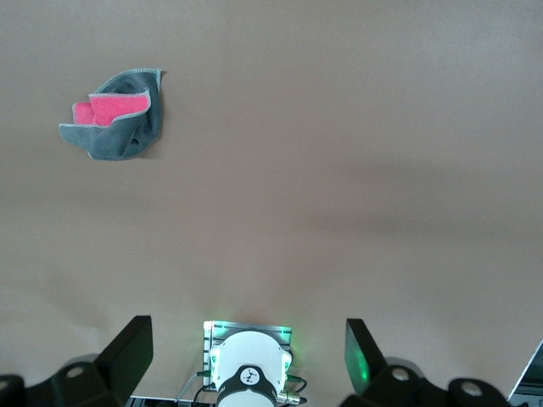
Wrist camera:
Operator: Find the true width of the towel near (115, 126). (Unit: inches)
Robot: The estimated width of the towel near (115, 126) is 5.9 in.
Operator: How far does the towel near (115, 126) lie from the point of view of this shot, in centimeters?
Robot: The towel near (115, 126) has a depth from the camera of 51.3 cm.
